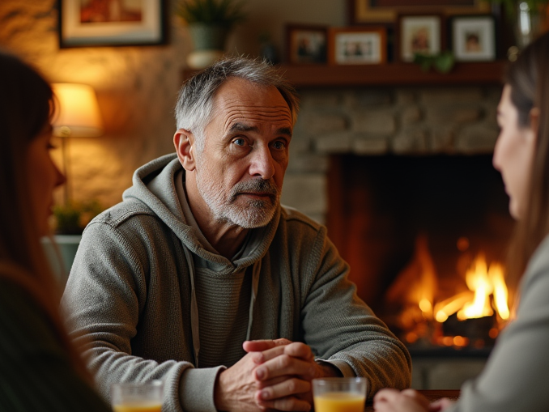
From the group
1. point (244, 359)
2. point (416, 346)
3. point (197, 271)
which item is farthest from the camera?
point (416, 346)

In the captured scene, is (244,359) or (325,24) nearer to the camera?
(244,359)

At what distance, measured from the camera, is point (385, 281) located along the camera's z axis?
4245mm

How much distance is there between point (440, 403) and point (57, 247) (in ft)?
2.05

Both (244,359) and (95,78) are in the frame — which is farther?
(95,78)

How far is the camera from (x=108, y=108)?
4.25 meters

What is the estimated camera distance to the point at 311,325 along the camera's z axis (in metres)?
1.90

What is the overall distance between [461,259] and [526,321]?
3319 millimetres

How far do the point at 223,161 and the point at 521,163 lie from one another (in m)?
0.89

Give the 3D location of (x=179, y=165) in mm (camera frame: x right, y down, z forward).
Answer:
(-229, -98, 2035)

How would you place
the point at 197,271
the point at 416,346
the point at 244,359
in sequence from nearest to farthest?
1. the point at 244,359
2. the point at 197,271
3. the point at 416,346

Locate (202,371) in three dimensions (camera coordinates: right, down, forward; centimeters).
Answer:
(-13, 30, 151)

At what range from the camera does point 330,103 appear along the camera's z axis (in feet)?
13.0

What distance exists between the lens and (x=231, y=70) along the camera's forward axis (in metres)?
1.97

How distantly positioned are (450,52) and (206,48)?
1136mm

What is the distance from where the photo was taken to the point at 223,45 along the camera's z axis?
3.96 meters

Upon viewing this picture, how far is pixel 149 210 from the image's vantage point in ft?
6.10

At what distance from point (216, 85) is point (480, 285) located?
2.55 meters

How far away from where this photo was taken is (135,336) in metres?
1.77

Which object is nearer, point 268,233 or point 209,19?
point 268,233

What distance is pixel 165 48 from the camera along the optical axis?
13.8 feet

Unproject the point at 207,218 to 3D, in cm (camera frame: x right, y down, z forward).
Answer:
(-15, 3, 195)

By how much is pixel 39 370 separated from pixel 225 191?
1.05m
